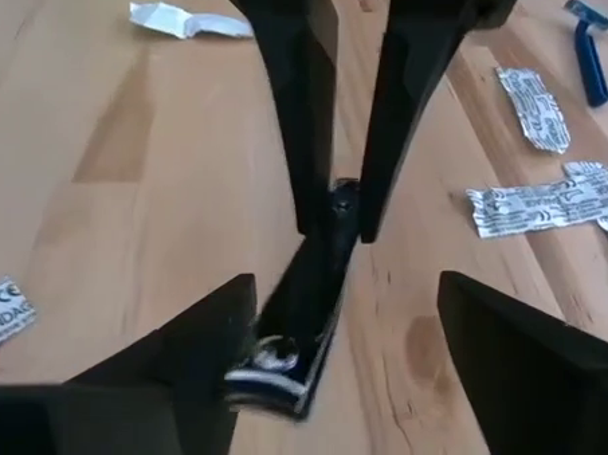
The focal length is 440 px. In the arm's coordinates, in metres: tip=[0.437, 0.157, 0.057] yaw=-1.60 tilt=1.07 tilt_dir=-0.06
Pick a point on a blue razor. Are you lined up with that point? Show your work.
Blue razor: at (589, 50)
Going straight down, the gripper lands at: (331, 378)
Gap right in the picture ≈ 0.194 m
Gap up in the picture ≈ 0.239 m
Picture right, in the arm's axes = (cos(yaw), sin(yaw)) = (cos(-1.60), sin(-1.60)) = (-0.029, -1.000)
Picture up, in the arm's axes = (-sin(yaw), cos(yaw)) = (1.000, -0.029)
Move = gap right · picture right + gap up · picture up = 0.194 · (-0.029, -1.000) + 0.239 · (1.000, -0.029) = (0.233, -0.201) m
Target = tip + move = (0.437, 0.157) + (0.233, -0.201) = (0.670, -0.044) m
Distance to move = √(0.233² + (-0.201)²) = 0.308 m
Lined up (within 0.02 m)? 0.308 ≥ 0.02, so no
